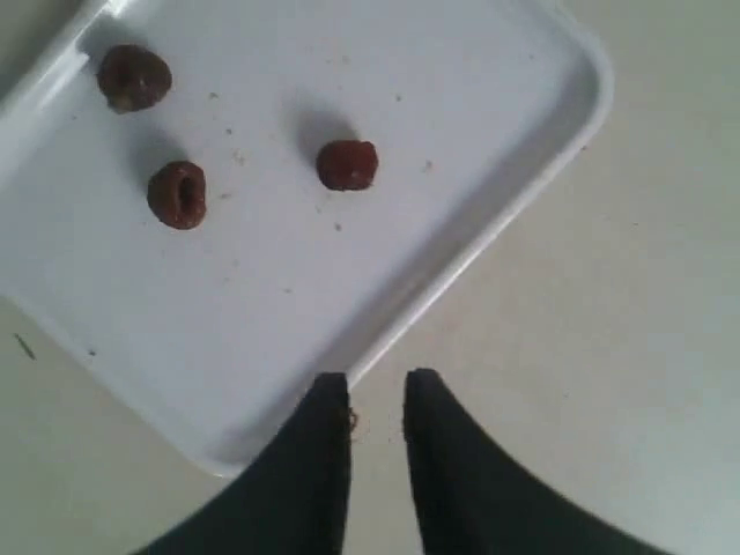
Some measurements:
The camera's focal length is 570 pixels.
how far is the white tray at (209, 324) off the gripper centerline, left or right? Use a full sentence.
The lateral shift required before the jaws line up with the white tray at (209, 324) is 7.3 cm left.
please estimate depth for the white tray at (209, 324)
Use a full sentence.
In this image, the depth of the white tray at (209, 324) is roughly 26.4 cm.
